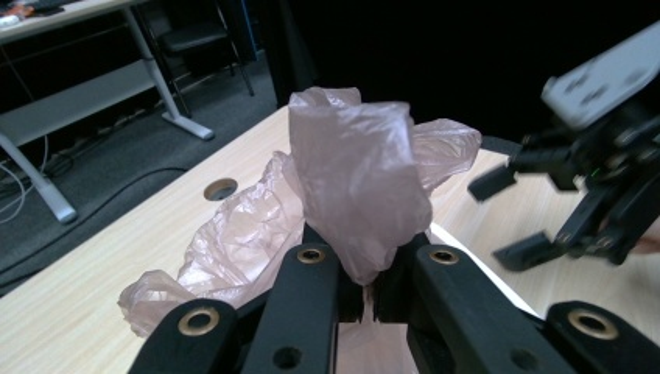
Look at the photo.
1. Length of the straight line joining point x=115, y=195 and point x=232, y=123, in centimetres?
about 74.6cm
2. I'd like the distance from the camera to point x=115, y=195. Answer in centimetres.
about 167.3cm
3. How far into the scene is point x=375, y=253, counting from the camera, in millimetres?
about 77mm
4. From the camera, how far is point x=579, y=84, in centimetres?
about 22.0cm
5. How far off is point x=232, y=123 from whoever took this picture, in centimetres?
about 206.1cm
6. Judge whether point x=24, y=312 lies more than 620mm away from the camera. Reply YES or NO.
NO
